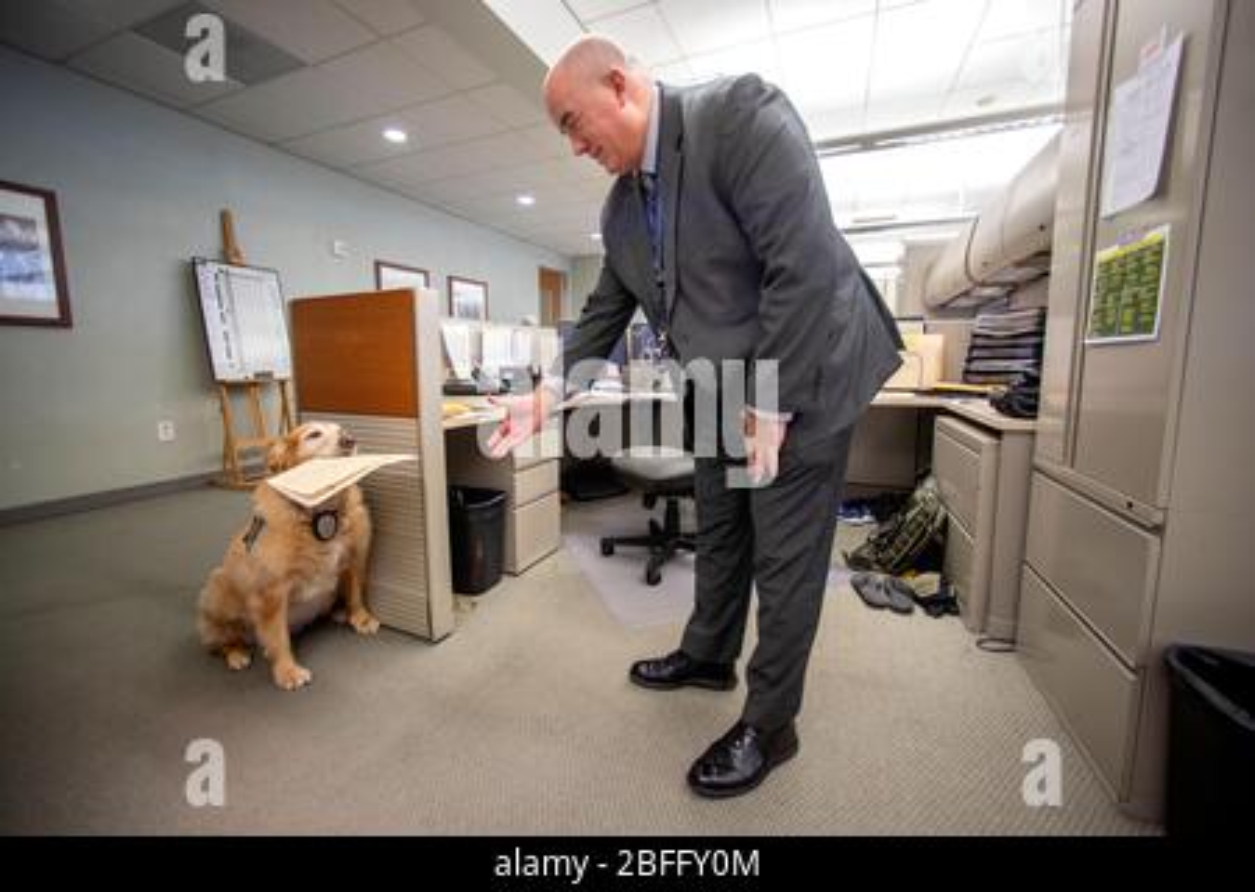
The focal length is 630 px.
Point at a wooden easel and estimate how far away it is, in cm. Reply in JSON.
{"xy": [252, 402], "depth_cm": 368.6}
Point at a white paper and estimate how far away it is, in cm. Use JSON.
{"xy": [1142, 132], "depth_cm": 112.2}
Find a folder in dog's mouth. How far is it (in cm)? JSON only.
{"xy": [330, 475], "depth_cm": 134.4}
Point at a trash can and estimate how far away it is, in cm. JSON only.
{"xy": [475, 539], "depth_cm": 195.5}
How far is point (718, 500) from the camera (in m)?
1.313
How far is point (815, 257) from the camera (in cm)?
97.4
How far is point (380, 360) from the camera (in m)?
1.612
